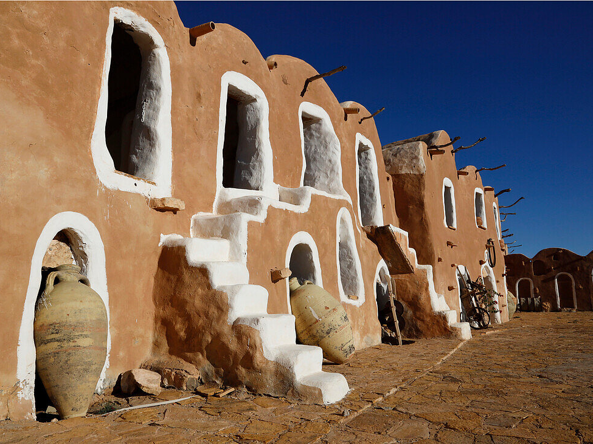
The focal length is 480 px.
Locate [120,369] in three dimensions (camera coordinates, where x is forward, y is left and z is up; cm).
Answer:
(468, 174, -145)

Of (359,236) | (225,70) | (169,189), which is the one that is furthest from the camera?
(359,236)

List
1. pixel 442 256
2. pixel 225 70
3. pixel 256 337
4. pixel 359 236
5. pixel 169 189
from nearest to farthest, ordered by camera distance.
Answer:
pixel 256 337
pixel 169 189
pixel 225 70
pixel 359 236
pixel 442 256

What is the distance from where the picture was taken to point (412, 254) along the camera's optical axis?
1073cm

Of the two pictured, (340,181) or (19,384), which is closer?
(19,384)

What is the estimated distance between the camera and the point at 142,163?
571 cm

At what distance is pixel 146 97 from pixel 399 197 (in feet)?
28.2

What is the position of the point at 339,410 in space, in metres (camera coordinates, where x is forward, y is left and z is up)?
(4.16, -0.37, -1.65)

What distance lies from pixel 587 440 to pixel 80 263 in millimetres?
4446

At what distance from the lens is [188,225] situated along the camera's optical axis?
588 centimetres

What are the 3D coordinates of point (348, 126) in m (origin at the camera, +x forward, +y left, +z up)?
(10.45, -1.13, 2.09)

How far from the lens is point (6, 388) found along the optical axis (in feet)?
11.7

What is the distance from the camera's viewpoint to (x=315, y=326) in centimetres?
637

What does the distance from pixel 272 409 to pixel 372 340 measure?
497cm

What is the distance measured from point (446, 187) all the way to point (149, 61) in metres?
11.2

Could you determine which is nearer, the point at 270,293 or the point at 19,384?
the point at 19,384

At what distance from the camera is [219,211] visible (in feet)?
21.0

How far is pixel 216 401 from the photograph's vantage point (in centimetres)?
435

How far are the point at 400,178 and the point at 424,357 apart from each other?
21.7 feet

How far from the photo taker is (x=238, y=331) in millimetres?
4668

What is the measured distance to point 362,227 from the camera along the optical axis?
409 inches

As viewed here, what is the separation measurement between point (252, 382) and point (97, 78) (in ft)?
11.3
